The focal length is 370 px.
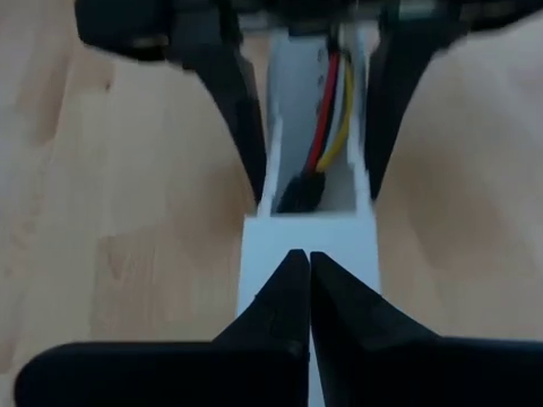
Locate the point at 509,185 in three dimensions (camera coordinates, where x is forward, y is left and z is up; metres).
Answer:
(0.196, -0.127, 0.009)

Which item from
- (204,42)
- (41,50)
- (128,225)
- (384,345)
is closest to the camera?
(384,345)

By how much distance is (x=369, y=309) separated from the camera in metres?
0.070

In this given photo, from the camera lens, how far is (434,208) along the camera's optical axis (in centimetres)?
19.6

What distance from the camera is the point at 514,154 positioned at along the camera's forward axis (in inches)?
8.07

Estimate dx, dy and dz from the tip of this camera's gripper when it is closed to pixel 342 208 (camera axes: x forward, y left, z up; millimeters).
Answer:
(45, -20, 17)

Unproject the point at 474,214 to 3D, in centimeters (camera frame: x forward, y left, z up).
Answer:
(19.1, -10.6, -0.6)

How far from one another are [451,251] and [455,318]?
0.033 metres

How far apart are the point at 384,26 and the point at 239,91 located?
0.066 meters

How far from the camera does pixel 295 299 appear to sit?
0.243 ft

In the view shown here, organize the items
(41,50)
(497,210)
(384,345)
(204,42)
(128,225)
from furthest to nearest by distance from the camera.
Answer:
(41,50) → (128,225) → (497,210) → (204,42) → (384,345)

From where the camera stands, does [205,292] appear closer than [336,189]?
No

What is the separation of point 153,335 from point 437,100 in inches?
8.49

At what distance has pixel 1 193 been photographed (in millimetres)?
246

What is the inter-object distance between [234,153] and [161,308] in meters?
0.101

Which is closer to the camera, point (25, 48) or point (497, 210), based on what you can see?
point (497, 210)

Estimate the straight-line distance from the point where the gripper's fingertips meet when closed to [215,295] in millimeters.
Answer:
94

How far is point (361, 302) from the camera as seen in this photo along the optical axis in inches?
2.84

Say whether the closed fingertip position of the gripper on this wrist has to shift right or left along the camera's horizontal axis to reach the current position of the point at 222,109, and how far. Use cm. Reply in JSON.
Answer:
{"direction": "left", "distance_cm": 3.1}

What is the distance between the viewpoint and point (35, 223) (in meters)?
0.229

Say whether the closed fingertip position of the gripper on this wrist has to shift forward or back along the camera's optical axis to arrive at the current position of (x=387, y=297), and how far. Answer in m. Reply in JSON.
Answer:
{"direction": "forward", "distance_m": 0.068}

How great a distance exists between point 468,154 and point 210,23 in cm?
15.7

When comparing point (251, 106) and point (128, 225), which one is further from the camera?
point (128, 225)

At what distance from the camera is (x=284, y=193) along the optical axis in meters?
0.164

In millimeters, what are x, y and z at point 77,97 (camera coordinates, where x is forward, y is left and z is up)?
(282, 151, 82)

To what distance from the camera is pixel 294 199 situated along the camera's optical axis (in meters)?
0.162

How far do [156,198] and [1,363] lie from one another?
0.118 metres
